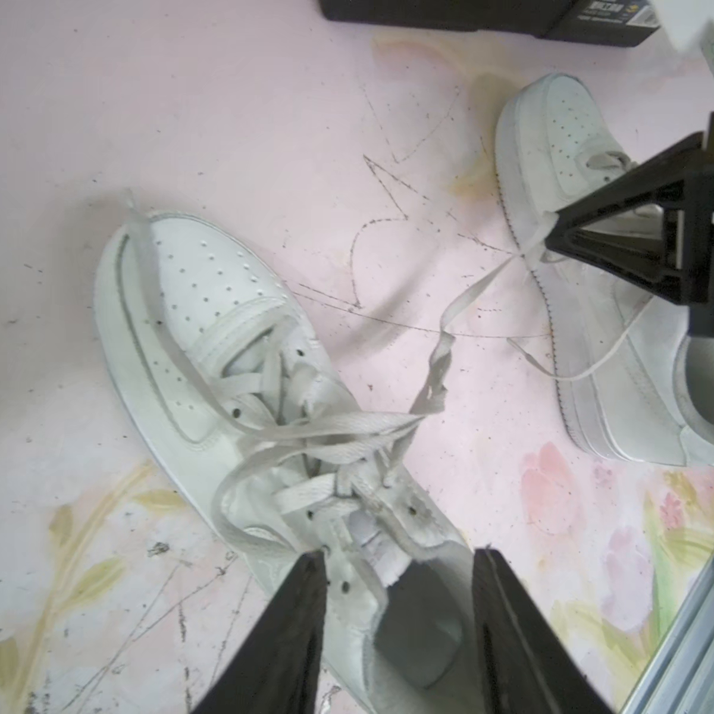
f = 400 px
[request] Check: the shoe at (651,397) lies to the left of the end effector?
[reply] no
[request] distance from camera to the shoe at (651,397)?
[reply] Roughly 252 millimeters.
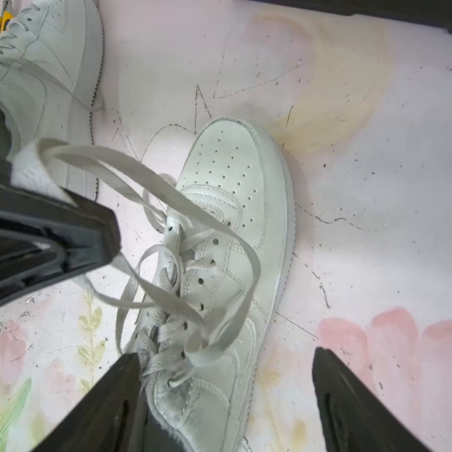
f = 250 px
[request] Check: the shoe at (30,87) lies to the left of the end effector?
[reply] yes
[request] distance from camera to the shoe at (30,87)?
[reply] Roughly 240 millimeters.
